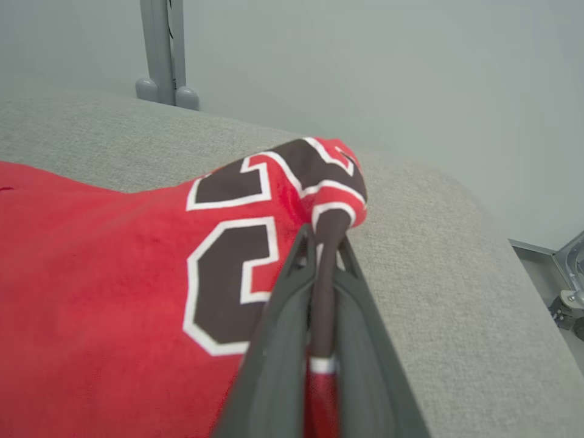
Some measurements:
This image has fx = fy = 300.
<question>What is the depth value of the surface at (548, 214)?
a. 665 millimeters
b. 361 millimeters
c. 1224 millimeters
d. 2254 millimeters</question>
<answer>a.</answer>
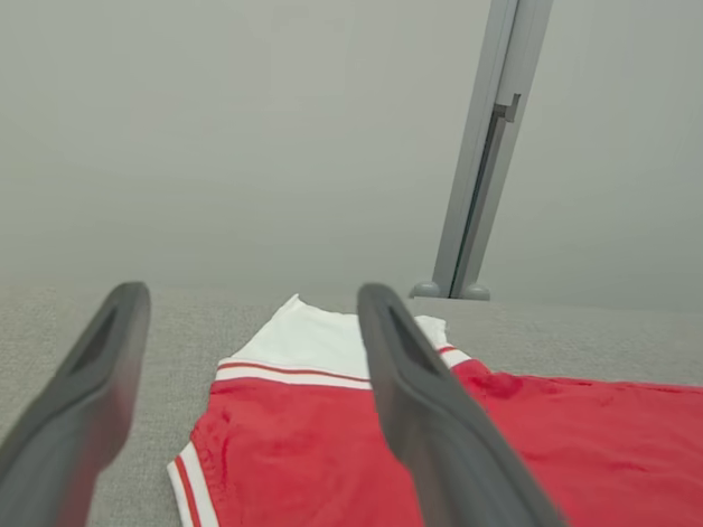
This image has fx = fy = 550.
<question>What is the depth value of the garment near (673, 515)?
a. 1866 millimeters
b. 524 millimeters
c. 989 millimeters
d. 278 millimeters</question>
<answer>d.</answer>
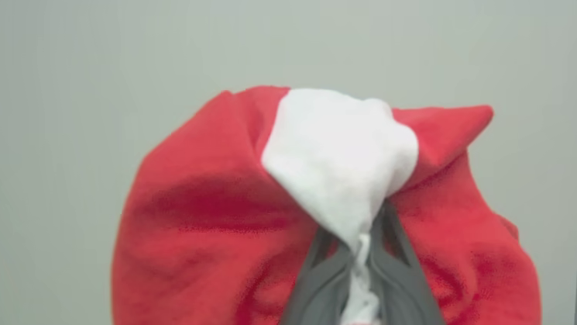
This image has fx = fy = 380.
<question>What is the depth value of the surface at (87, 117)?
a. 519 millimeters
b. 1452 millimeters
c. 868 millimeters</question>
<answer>a.</answer>
